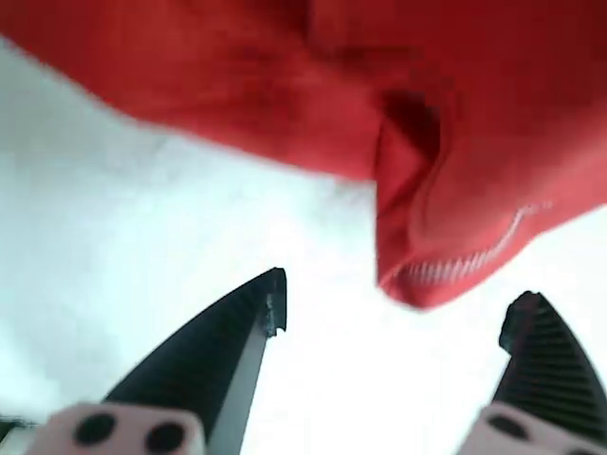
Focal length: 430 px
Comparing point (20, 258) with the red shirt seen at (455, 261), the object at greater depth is point (20, 258).
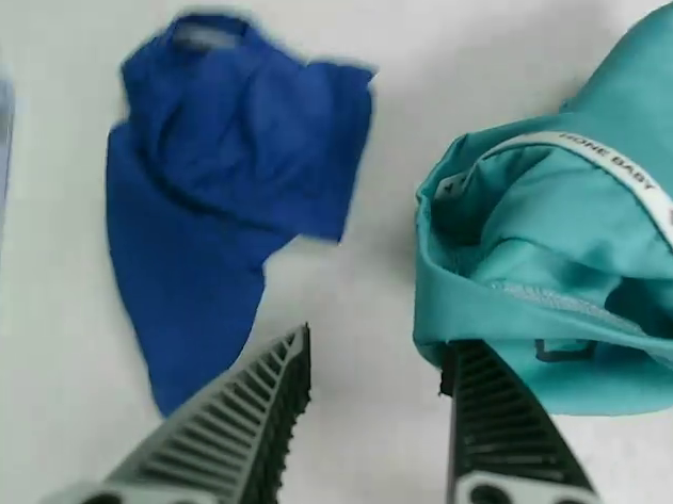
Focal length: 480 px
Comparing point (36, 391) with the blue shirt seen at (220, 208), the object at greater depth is point (36, 391).
